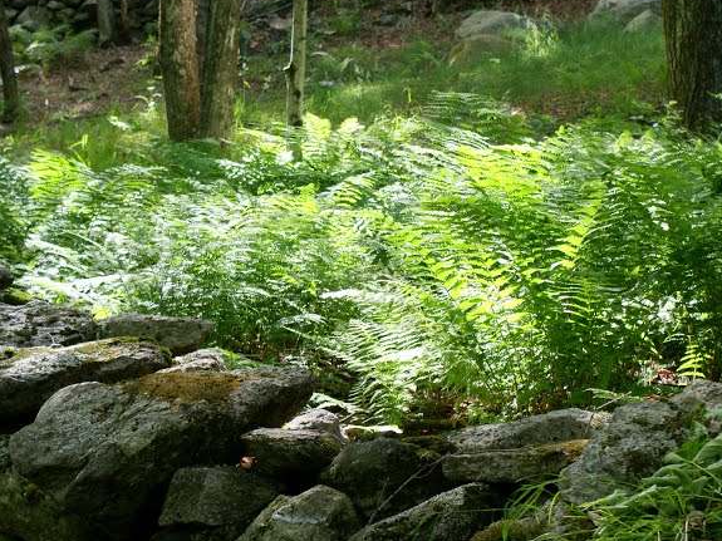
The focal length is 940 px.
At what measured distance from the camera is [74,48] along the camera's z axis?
1910cm

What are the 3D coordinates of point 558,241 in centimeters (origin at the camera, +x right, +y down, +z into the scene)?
(87, -13, 415)

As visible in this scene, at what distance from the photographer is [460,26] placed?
1844cm

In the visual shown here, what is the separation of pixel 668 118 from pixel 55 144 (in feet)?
27.5

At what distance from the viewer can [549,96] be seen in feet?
40.4

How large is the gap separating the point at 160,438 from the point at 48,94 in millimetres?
15275

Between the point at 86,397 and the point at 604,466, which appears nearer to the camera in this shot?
the point at 604,466

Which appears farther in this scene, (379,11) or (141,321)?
(379,11)

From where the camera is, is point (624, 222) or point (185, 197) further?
point (185, 197)

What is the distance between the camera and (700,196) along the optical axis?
4025mm

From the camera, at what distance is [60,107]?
53.9ft

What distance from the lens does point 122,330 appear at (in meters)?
4.69

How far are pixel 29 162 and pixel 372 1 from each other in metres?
13.3

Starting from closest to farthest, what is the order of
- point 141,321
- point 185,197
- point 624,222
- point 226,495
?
point 226,495 → point 624,222 → point 141,321 → point 185,197

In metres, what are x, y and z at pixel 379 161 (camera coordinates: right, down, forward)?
(0.15, -0.89, 7.72)

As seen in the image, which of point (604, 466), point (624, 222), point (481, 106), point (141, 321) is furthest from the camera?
point (481, 106)

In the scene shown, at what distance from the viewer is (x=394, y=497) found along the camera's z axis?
120 inches

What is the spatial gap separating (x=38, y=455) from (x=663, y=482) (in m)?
2.37

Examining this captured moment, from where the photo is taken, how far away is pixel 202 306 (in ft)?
16.7

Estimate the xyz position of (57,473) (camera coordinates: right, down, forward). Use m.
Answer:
(-1.17, 0.78, 3.56)

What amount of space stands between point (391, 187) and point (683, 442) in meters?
3.95

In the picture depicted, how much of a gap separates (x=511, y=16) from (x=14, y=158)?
33.3 feet

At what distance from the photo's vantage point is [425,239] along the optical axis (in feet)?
14.2
